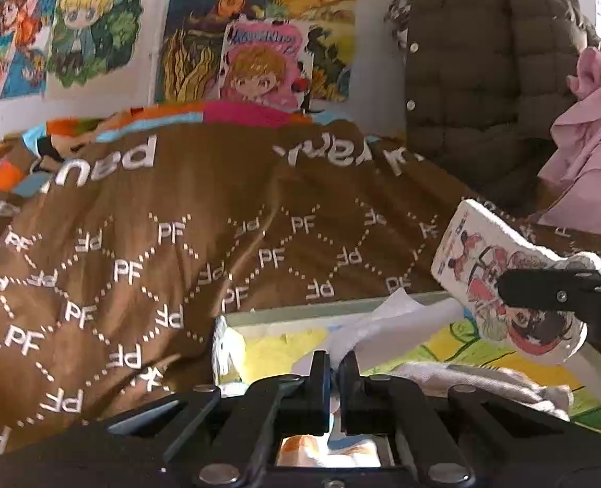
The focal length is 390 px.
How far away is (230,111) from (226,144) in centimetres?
10.8

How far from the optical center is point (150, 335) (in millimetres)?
346

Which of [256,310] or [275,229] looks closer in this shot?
[256,310]

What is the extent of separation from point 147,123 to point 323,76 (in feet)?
1.925

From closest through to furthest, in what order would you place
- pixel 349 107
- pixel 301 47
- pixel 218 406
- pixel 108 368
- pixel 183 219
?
pixel 218 406 → pixel 108 368 → pixel 183 219 → pixel 301 47 → pixel 349 107

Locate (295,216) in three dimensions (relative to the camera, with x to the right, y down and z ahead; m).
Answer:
(-0.007, -0.037, 0.521)

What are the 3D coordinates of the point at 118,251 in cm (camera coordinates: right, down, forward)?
(-20.4, 0.6, 40.3)

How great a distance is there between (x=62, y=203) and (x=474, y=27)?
81.8 cm

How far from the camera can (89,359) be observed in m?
0.296

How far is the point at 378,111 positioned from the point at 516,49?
1.644 ft

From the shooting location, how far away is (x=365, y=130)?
1.104 meters

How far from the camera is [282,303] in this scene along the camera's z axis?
1.403ft

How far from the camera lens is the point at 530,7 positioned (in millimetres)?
583

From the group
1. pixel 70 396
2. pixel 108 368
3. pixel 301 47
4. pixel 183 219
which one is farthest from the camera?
pixel 301 47

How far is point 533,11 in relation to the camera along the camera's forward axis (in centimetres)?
58.2

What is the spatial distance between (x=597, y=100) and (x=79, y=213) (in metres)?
0.807

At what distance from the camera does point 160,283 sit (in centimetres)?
40.2

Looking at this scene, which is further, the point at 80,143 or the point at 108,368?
the point at 80,143

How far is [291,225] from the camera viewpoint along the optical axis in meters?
0.512

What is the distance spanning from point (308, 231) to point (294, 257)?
1.92 inches

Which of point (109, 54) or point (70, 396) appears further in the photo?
point (109, 54)

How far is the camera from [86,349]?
0.305m

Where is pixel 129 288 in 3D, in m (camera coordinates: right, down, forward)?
(-0.179, 0.044, 0.379)
